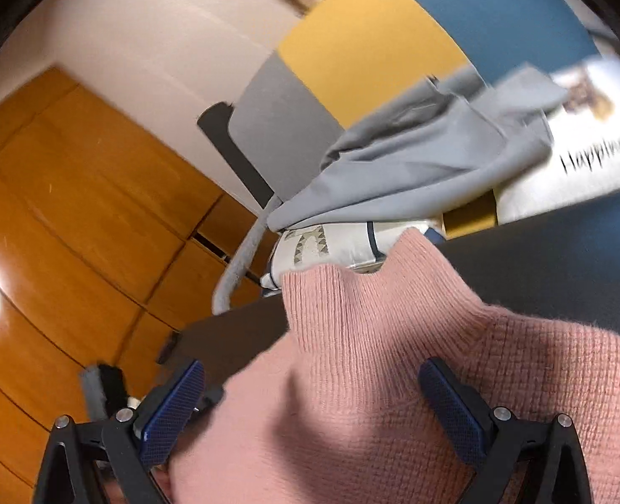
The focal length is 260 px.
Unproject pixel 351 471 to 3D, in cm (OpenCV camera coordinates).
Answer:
(1.9, 9.7, 8.4)

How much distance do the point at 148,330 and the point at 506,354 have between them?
116.1cm

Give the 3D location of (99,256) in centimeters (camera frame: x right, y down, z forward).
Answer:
(-90.8, -1.3, 85.3)

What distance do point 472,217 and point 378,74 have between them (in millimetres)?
383

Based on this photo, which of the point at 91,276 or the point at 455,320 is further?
the point at 91,276

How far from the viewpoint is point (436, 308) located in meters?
0.119

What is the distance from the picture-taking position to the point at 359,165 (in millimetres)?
499

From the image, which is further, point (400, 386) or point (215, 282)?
point (215, 282)

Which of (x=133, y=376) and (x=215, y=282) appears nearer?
(x=133, y=376)

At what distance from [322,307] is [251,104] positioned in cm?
79.8

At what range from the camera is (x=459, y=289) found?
0.385 ft

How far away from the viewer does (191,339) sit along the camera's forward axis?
0.532m

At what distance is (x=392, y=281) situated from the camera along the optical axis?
15.4cm

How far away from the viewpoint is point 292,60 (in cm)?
56.1

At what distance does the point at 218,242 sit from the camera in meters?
1.250

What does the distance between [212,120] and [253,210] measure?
2.052ft

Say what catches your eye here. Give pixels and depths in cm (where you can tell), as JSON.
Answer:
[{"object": "orange wooden wall", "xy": [80, 238]}, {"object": "sweater", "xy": [396, 386], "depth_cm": 10.9}]

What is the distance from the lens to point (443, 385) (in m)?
0.073
